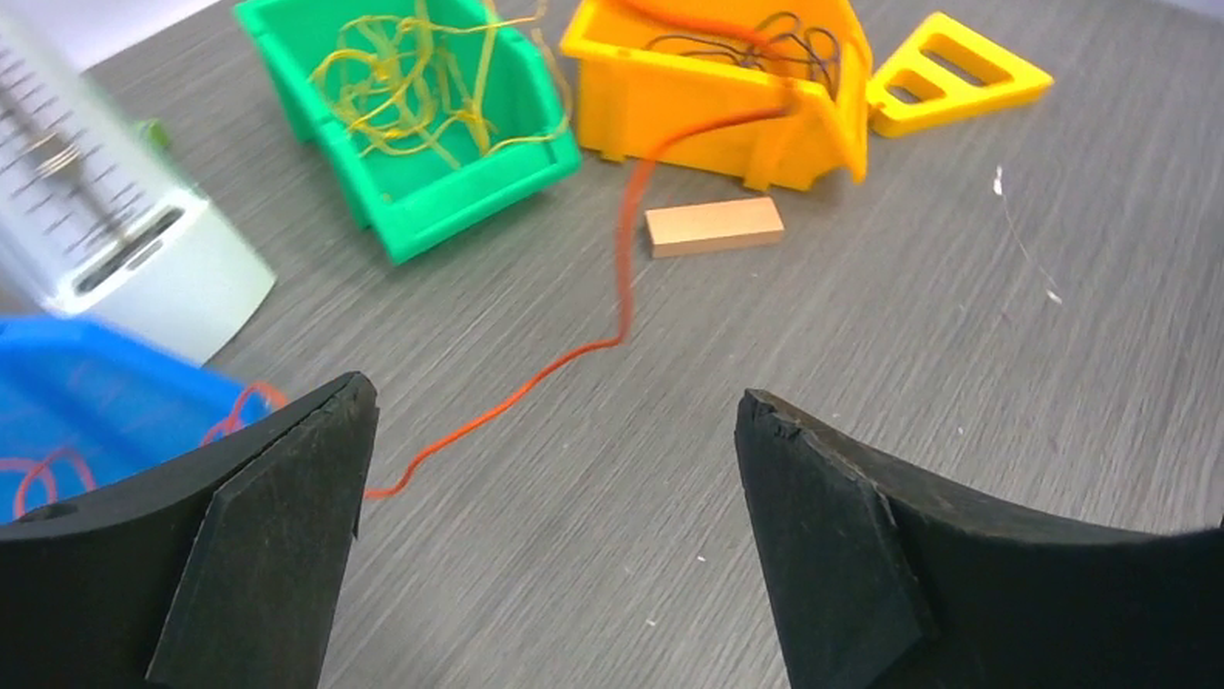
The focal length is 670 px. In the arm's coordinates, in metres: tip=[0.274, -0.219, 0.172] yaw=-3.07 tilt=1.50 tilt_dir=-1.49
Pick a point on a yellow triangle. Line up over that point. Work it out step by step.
Yellow triangle: at (921, 95)
Spot straight below the gripper: (572, 588)
Offset right in the image ≈ 0.240 m
Offset up in the image ≈ 0.319 m
Image right, in the arm's axes = (cos(yaw), sin(yaw)) = (cos(-3.07), sin(-3.07)) = (-0.997, -0.072)
Image up, in the arm's axes = (-sin(yaw), cos(yaw)) = (0.072, -0.997)
Move = offset right · image right + offset up · image up = 0.240 · (-0.997, -0.072) + 0.319 · (0.072, -0.997) = (-0.216, -0.335) m
New position = tip + move = (0.274, -0.219) + (-0.216, -0.335) = (0.058, -0.554) m
Length of the move = √((-0.216)² + (-0.335)²) = 0.399 m
Lined up before moving (within 0.02 m)? 0.399 ≥ 0.02, so no
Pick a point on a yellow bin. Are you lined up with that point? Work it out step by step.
Yellow bin: at (662, 82)
Spot straight below the gripper: (572, 588)
Offset right in the image ≈ 0.052 m
Offset up in the image ≈ 0.248 m
Image right, in the arm's axes = (cos(yaw), sin(yaw)) = (cos(-3.07), sin(-3.07)) = (-0.997, -0.072)
Image up, in the arm's axes = (-sin(yaw), cos(yaw)) = (0.072, -0.997)
Move = offset right · image right + offset up · image up = 0.052 · (-0.997, -0.072) + 0.248 · (0.072, -0.997) = (-0.034, -0.251) m
New position = tip + move = (0.274, -0.219) + (-0.034, -0.251) = (0.240, -0.470) m
Length of the move = √((-0.034)² + (-0.251)²) = 0.253 m
Lined up (within 0.02 m)? 0.253 ≥ 0.02, so no
